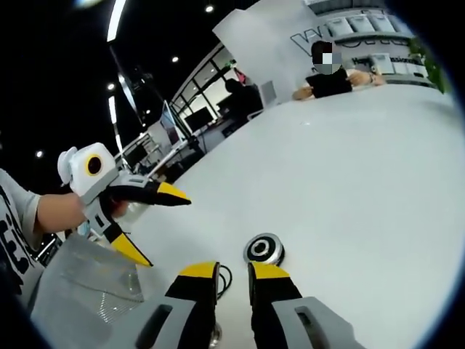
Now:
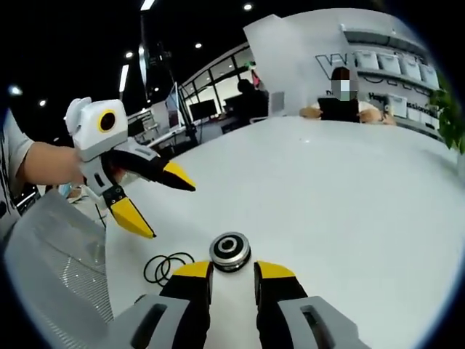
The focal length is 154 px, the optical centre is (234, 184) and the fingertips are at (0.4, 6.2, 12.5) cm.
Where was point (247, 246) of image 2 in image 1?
[279, 245]
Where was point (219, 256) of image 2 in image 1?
[253, 260]
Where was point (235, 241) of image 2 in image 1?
[266, 243]
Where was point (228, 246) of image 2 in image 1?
[261, 248]
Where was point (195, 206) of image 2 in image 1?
[208, 217]
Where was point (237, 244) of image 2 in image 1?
[269, 245]
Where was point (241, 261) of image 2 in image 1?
[276, 261]
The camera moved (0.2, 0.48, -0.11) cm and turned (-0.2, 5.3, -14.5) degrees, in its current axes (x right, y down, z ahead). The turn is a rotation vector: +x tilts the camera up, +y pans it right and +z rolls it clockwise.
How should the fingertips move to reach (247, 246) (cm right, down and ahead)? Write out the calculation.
Match in image 1: (279, 245)
Lens distortion: small
With the camera's turn undone = (279, 245) rotated by (0.2, -5.3, 14.5) degrees = (248, 251)
Shift in y = 251 - 246 = 5 px, too small to triangulate
Estimated depth ≈ 14.2 cm
Right of the camera ≈ 1.3 cm
Down from the camera ≈ 6.0 cm
Offset = (right, down, depth) - fingertips = (1.3, 6.0, 14.2) - (0.4, 6.2, 12.5) = (0.9, -0.2, 1.7) cm
Would closing now pinch that exact spot? no
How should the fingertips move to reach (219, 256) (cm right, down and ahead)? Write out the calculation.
Match in image 1: (253, 260)
Lens distortion: small
With the camera's turn undone = (253, 260) rotated by (0.2, -5.3, 14.5) degrees = (219, 260)
Shift in y = 260 - 256 = 4 px, too small to triangulate
Estimated depth ≈ 14.1 cm
Right of the camera ≈ -1.5 cm
Down from the camera ≈ 7.1 cm
Offset = (right, down, depth) - fingertips = (-1.5, 7.1, 14.1) - (0.4, 6.2, 12.5) = (-1.9, 0.9, 1.6) cm
Would closing now pinch that exact spot? no
